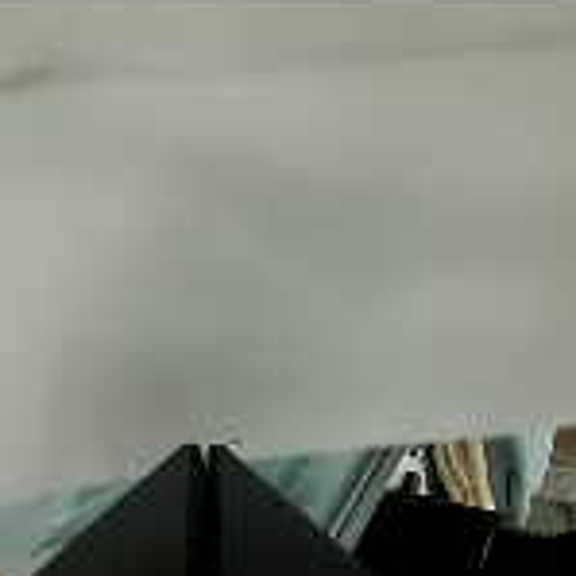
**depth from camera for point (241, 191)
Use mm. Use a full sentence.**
The camera's distance to point (241, 191) comes out to 386 mm.

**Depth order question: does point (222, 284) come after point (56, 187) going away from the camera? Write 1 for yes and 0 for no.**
1

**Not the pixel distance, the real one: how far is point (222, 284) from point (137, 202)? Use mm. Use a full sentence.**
In the real scene, point (222, 284) and point (137, 202) are separated by 62 mm, point to point.

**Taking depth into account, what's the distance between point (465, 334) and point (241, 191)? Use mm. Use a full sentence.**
The segment joining point (465, 334) and point (241, 191) has a length of 143 mm.

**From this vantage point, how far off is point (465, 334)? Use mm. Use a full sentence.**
Point (465, 334) sits 459 mm from the camera.

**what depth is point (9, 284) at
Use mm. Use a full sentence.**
The camera is separated from point (9, 284) by 289 mm.

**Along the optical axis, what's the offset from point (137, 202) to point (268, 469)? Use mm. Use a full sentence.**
The depth of point (268, 469) exceeds that of point (137, 202) by 112 mm.

